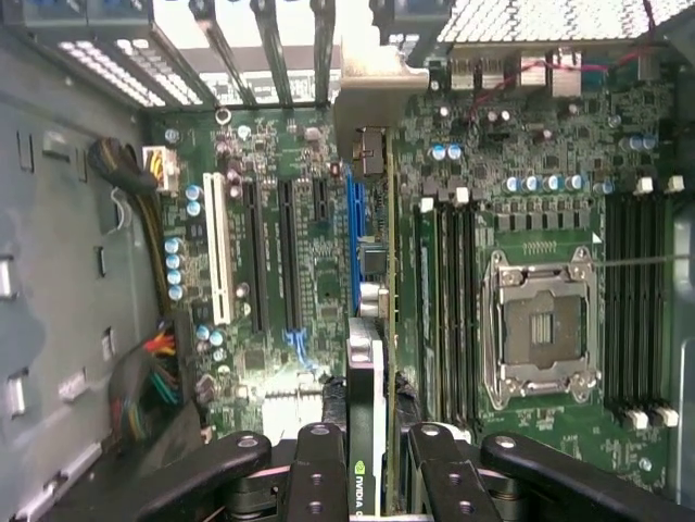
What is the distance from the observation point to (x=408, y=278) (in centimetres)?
26.4

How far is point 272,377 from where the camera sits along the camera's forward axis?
265 mm

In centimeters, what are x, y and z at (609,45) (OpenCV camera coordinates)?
(14.2, -11.9, 22.9)

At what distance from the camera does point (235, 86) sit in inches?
8.48

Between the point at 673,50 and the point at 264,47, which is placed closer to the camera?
the point at 264,47

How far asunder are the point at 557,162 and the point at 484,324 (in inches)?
4.36

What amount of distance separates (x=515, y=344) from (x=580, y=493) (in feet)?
0.656

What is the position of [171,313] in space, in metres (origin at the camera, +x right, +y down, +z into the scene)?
(-0.102, 0.028, 0.247)

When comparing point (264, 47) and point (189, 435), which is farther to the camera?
point (189, 435)

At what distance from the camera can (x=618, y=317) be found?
0.905ft

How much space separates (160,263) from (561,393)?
267 mm

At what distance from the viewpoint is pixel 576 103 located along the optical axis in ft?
0.862

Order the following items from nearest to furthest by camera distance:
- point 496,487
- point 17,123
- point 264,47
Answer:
point 496,487, point 17,123, point 264,47

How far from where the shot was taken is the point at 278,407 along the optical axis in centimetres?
26.4

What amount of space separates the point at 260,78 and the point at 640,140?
0.755 feet

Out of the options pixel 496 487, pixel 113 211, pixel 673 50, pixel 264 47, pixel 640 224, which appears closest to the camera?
pixel 496 487

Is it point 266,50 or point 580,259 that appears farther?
point 580,259

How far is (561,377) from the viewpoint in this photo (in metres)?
0.274

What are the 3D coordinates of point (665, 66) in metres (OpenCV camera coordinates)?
(0.199, -0.124, 0.264)

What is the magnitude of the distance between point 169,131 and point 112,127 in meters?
0.039

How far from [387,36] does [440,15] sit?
0.022 meters

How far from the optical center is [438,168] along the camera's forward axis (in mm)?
261

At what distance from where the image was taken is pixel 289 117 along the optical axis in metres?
0.253
